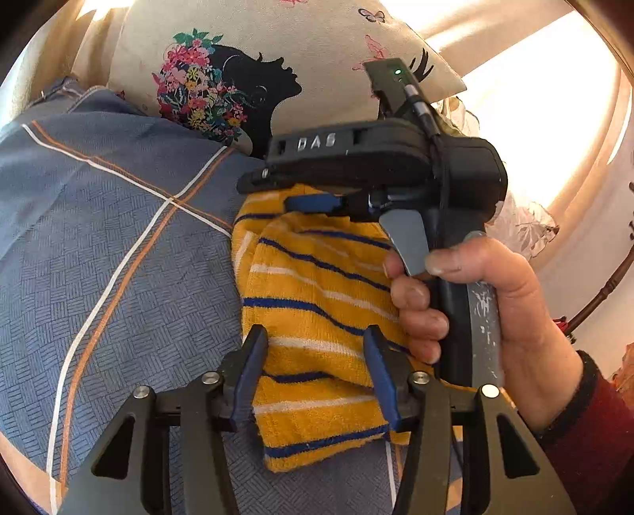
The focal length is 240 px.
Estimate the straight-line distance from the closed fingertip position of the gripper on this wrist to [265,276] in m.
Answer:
0.043

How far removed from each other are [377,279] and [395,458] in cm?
13.0

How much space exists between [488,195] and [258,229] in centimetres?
14.7

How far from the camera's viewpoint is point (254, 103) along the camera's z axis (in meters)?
0.199

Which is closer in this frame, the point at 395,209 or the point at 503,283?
the point at 503,283

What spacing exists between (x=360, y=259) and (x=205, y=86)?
0.225 m

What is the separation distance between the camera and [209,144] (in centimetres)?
22.4

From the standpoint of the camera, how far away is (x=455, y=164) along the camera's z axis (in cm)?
8.9

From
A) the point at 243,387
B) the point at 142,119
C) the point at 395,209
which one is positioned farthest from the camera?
the point at 142,119

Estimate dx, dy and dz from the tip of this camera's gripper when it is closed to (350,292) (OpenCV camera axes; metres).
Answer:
(0.023, -0.017, 0.029)

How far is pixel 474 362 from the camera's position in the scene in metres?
0.095

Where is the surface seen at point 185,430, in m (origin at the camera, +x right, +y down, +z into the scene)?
(-0.037, 0.047, 0.051)

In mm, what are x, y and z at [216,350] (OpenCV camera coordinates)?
(-52, 44, 115)

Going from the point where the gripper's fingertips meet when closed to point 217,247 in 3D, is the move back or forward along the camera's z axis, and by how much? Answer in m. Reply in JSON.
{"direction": "forward", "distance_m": 0.029}

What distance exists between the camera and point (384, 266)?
0.479 ft

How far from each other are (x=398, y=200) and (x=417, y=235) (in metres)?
0.020

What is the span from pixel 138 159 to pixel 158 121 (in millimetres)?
69

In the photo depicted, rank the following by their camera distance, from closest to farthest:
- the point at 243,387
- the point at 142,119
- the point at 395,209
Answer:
the point at 243,387 < the point at 395,209 < the point at 142,119

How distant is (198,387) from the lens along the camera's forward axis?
0.070 m

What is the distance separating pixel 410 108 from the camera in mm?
113

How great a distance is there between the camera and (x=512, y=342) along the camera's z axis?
9.3cm

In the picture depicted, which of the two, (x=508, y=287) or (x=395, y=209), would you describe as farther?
(x=395, y=209)

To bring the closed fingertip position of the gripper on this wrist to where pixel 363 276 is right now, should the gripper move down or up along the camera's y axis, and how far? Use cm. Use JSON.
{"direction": "up", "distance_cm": 2.7}

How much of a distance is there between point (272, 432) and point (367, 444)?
0.213 ft

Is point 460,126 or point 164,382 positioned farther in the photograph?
point 460,126

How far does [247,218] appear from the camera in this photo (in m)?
0.175

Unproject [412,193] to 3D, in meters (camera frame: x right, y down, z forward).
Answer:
(0.048, -0.036, 0.110)
